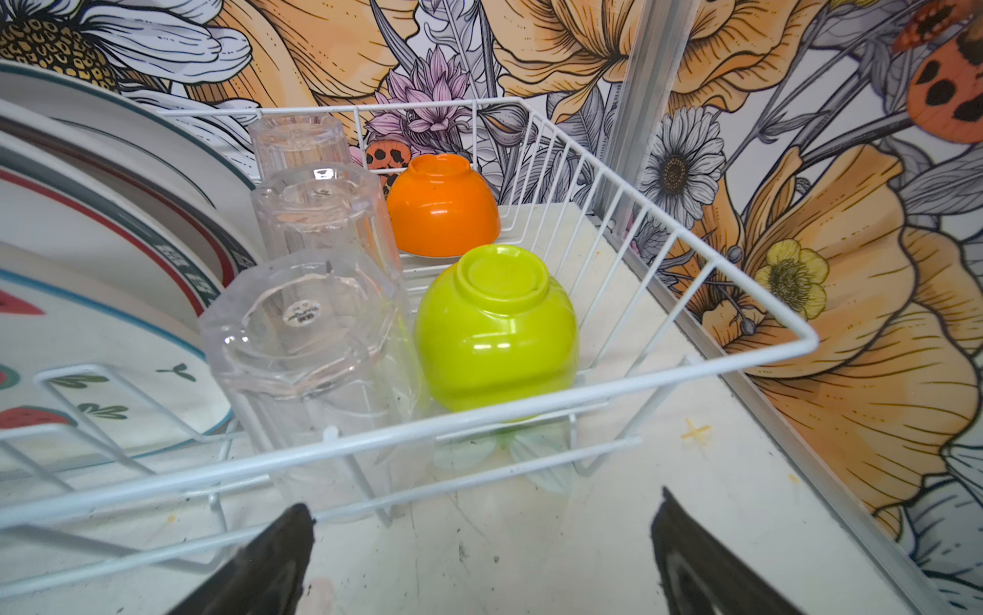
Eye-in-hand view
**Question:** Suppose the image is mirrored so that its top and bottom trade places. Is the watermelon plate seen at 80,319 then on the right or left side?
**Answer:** left

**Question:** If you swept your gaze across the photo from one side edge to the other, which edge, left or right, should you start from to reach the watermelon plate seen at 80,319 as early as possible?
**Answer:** left

